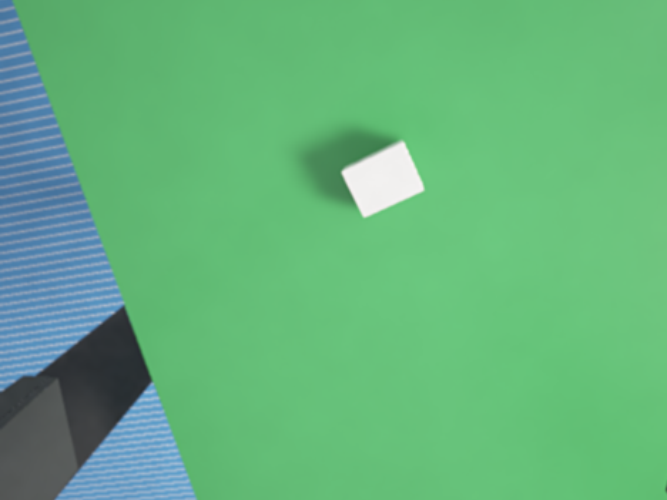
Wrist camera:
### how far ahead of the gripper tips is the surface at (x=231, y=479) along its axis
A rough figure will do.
Roughly 25 cm

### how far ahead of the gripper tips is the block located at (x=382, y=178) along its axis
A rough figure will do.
Roughly 22 cm

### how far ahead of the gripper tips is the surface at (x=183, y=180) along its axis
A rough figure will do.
Roughly 25 cm

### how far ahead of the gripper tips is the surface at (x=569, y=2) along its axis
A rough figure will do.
Roughly 24 cm

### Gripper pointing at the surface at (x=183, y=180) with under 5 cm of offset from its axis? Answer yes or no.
No

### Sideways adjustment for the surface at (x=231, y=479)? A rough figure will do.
12 cm to the left

